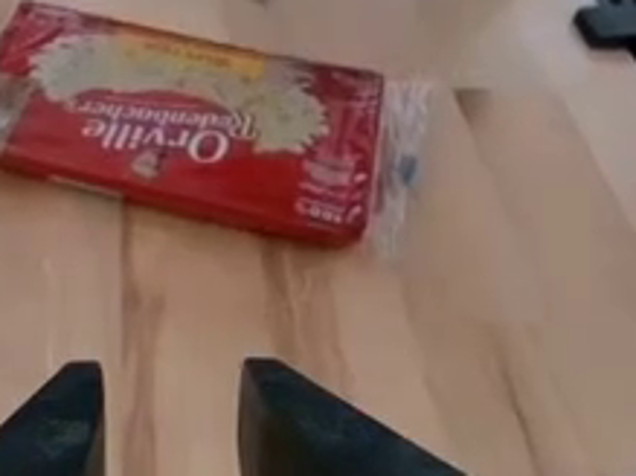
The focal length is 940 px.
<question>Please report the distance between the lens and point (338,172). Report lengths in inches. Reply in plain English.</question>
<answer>14.0 inches from the camera.</answer>
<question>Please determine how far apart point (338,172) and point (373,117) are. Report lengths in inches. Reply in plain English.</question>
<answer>My estimate is 1.5 inches.</answer>
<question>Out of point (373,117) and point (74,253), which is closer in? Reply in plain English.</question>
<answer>Pretty sure it's point (74,253).</answer>
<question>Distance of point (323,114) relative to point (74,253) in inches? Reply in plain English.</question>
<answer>Close to 4.6 inches.</answer>
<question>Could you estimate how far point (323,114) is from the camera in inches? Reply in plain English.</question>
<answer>About 14.8 inches.</answer>
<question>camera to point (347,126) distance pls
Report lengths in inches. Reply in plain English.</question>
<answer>Roughly 14.7 inches.</answer>
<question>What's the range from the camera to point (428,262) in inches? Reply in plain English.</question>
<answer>Around 13.8 inches.</answer>
